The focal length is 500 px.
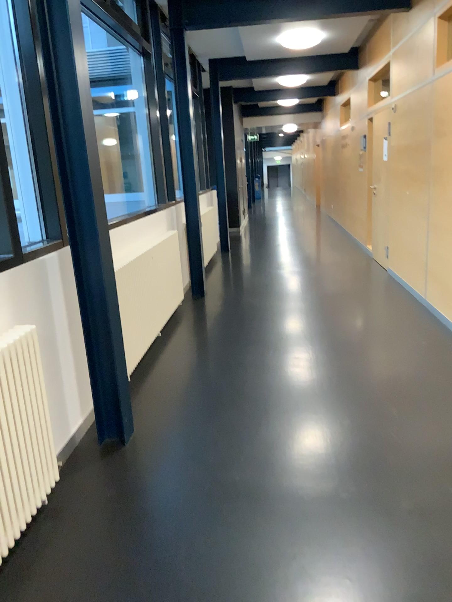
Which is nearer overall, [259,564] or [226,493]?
[259,564]

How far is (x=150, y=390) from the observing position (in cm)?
339

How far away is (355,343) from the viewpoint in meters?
4.01

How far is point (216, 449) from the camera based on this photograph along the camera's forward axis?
263 centimetres

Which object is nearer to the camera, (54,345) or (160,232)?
(54,345)

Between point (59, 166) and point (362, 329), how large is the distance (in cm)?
287

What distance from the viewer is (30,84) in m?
2.61

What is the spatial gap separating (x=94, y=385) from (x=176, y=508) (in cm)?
86

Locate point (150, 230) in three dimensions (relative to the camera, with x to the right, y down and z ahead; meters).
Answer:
(-0.62, -0.54, 4.20)

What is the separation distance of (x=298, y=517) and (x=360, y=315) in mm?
2900

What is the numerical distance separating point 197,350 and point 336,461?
6.04 ft

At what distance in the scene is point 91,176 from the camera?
2422 mm

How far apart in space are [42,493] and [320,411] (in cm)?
159

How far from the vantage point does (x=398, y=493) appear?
2.18 m

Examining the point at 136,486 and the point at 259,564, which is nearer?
the point at 259,564

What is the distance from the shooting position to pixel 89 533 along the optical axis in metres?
2.05

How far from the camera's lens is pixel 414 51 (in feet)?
15.5

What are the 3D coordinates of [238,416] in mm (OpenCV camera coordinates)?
(76, 724, 2969)

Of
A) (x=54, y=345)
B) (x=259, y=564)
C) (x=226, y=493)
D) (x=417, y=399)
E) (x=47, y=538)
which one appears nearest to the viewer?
(x=259, y=564)

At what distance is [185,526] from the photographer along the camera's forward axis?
2.06 meters

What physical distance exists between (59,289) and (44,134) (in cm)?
82

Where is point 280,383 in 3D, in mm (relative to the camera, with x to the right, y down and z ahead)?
(373, 603, 3387)

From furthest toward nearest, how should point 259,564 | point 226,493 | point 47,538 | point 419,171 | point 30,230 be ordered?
1. point 419,171
2. point 30,230
3. point 226,493
4. point 47,538
5. point 259,564
